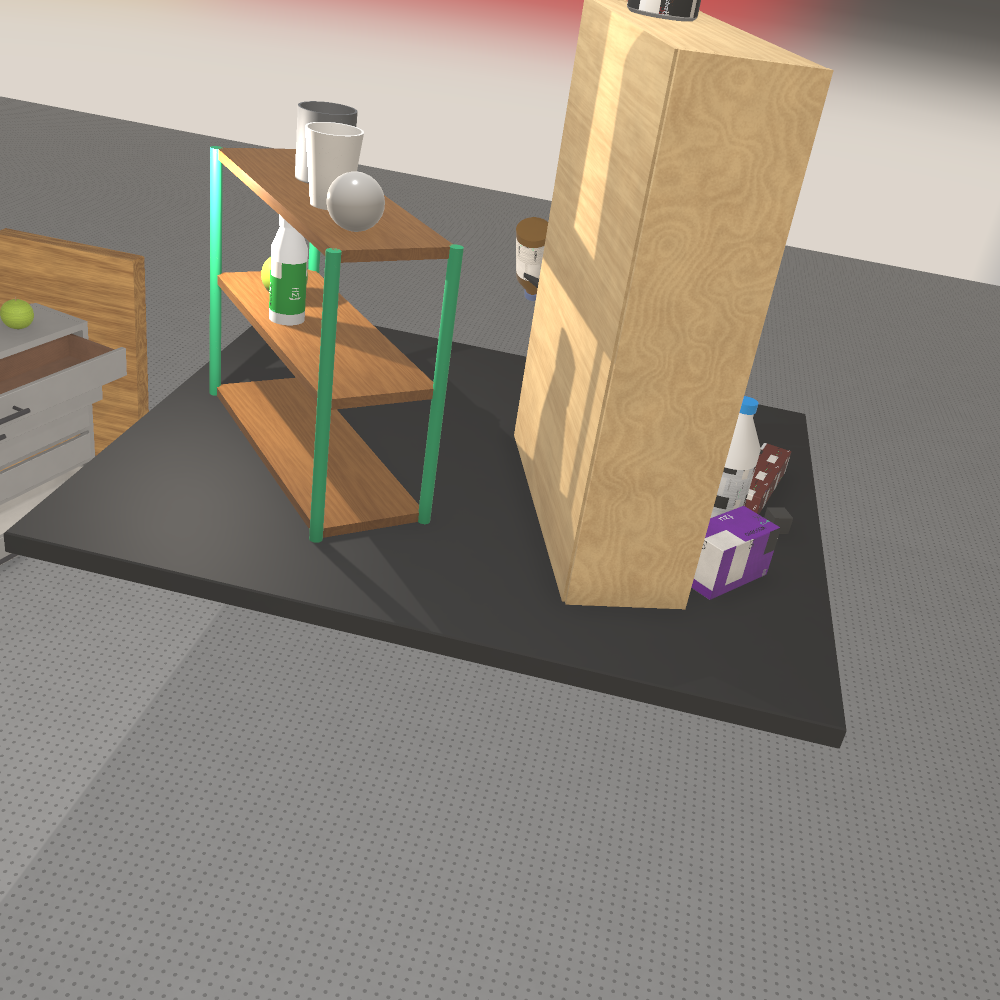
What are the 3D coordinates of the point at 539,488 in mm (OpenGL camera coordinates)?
(55, 16, -1490)

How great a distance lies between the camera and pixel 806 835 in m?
2.052

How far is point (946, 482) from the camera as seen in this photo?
3495mm

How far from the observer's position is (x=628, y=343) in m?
1.149

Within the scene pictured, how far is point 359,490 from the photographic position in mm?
1459

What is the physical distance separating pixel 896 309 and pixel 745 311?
428.7 cm

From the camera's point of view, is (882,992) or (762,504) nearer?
(762,504)

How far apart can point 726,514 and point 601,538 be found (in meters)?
0.229

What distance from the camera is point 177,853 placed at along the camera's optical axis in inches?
71.49

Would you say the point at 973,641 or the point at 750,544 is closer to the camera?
the point at 750,544

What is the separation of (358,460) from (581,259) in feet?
1.437

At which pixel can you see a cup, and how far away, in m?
(330,156), 1.270 m

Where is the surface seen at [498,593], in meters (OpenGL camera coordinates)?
(-0.002, -0.115, -1.319)

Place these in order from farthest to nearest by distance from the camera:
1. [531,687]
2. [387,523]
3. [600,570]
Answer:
[531,687] > [387,523] > [600,570]

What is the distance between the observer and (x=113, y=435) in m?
2.856

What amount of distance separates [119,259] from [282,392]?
46.05 inches

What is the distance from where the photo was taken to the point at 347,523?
1383mm

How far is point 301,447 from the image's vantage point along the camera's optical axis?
60.66 inches

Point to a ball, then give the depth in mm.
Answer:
(355, 201), 1205 mm
